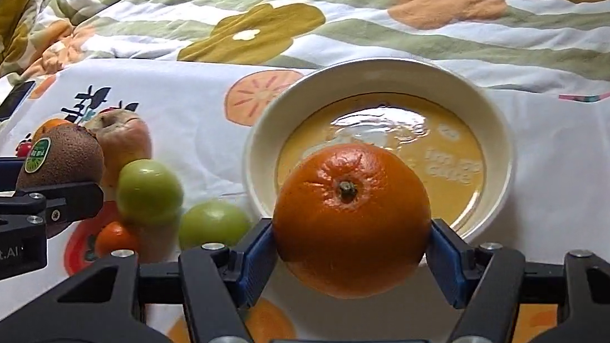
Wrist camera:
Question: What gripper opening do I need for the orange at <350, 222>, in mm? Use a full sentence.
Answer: The real width of the orange at <350, 222> is roughly 48mm.

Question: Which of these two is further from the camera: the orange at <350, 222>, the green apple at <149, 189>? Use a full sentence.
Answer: Of the orange at <350, 222> and the green apple at <149, 189>, the more distant from the viewpoint is the green apple.

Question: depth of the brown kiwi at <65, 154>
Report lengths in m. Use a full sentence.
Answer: The brown kiwi at <65, 154> is at a depth of 0.167m.

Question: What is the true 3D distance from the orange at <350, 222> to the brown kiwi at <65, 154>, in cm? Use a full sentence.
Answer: Measured point to point, the orange at <350, 222> and the brown kiwi at <65, 154> are 14.8cm apart.

